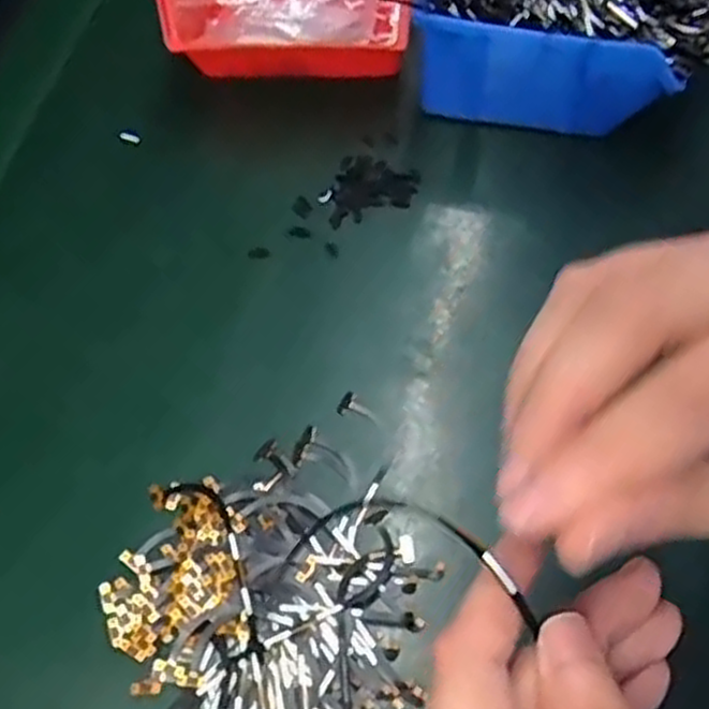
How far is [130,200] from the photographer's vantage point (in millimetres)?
432

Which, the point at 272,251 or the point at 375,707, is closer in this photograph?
the point at 375,707

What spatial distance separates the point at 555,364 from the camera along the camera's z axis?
6.64 inches

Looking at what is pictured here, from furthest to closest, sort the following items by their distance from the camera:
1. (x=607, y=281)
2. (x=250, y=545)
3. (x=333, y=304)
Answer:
(x=333, y=304) > (x=250, y=545) > (x=607, y=281)

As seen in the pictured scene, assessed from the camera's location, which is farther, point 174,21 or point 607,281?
point 174,21

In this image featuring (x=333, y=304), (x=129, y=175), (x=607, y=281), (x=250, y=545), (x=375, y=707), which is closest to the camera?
(x=607, y=281)

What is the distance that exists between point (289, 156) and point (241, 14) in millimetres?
109

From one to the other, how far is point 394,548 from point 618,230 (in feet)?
0.759

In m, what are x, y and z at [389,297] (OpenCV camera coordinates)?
(0.017, -0.027, 0.399)

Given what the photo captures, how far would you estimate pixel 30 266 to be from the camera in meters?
0.407

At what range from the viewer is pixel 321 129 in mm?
447

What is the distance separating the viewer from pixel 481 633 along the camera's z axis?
0.539ft

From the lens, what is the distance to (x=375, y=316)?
39.9 cm

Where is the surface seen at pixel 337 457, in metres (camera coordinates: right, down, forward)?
(-0.007, 0.043, 0.353)

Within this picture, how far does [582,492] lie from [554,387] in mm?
23

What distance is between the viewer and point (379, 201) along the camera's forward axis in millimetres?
420

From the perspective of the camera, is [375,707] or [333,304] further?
[333,304]

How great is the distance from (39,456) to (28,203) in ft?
0.434

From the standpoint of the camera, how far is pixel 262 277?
1.323ft

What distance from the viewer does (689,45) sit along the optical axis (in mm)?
400

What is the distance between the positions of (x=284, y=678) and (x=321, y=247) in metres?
0.199

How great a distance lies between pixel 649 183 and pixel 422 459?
0.667ft

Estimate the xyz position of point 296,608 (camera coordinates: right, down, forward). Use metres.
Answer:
(-0.022, 0.096, 0.317)
